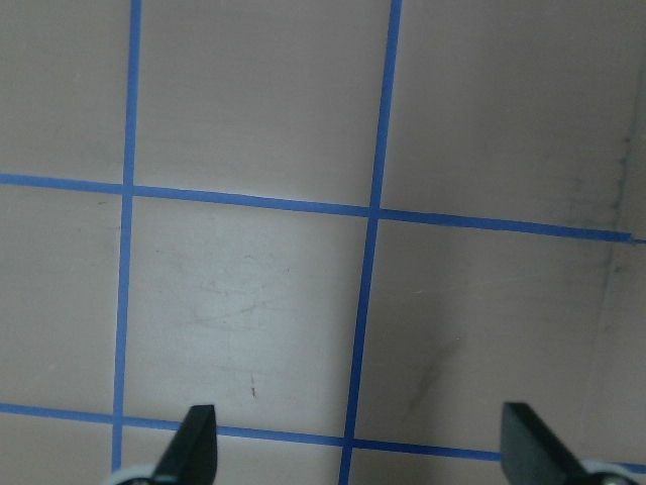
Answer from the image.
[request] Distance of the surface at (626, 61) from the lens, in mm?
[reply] 435 millimetres
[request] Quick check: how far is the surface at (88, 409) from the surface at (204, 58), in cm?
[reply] 37.8 centimetres
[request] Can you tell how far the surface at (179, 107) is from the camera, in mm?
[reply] 448 millimetres
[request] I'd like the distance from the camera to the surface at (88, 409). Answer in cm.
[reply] 48.8 centimetres
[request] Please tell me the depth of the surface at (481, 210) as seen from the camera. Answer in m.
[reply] 0.455 metres
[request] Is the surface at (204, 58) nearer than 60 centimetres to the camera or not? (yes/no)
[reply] yes
